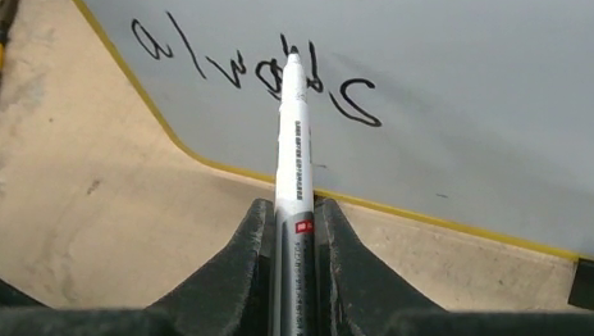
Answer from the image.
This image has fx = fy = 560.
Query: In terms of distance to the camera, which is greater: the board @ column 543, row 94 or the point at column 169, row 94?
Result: the point at column 169, row 94
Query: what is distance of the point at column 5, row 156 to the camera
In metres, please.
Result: 0.471 m
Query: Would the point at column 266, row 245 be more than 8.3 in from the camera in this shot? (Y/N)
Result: N
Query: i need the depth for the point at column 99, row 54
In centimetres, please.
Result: 46.0 cm
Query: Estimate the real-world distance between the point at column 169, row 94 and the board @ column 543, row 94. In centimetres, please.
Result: 19.4 cm
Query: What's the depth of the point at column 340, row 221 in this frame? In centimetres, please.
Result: 13.0 cm
